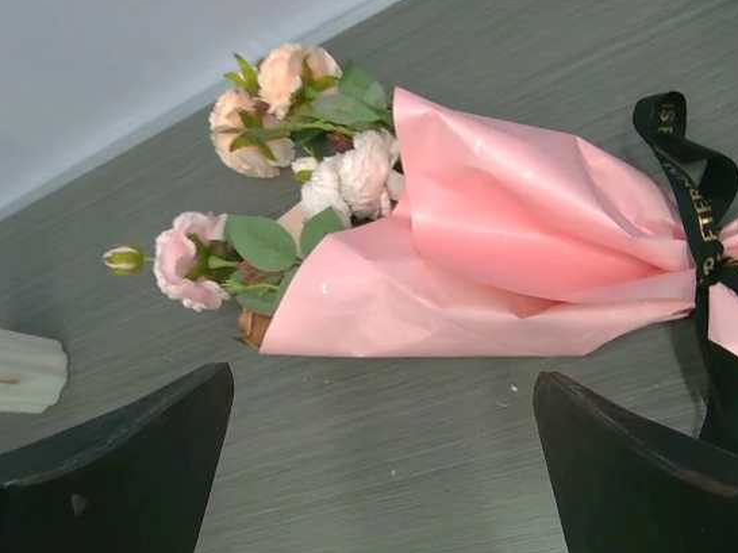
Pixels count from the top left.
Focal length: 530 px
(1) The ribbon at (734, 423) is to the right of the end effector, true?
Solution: yes
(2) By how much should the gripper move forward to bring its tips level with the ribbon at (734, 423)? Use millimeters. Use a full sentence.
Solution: The ribbon at (734, 423) lies ahead of the gripper tips, along the gripper axis, by 67 millimeters.
